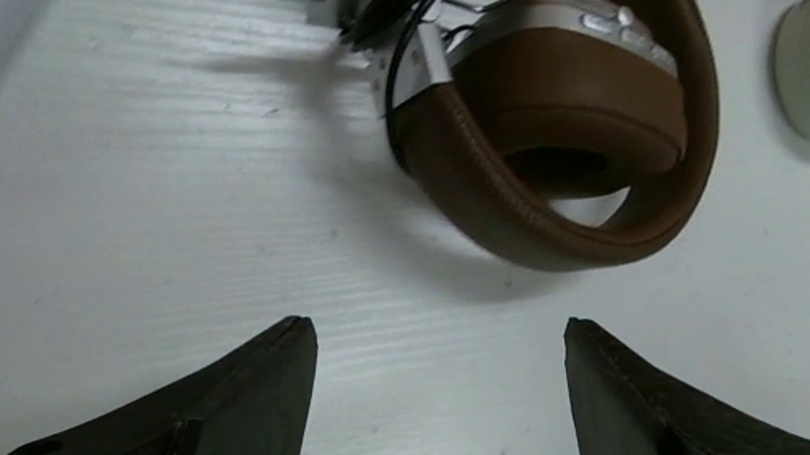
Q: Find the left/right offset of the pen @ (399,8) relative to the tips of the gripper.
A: Not in view.
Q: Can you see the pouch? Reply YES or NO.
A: NO.
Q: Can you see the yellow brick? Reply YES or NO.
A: NO.
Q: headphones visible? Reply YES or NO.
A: YES.
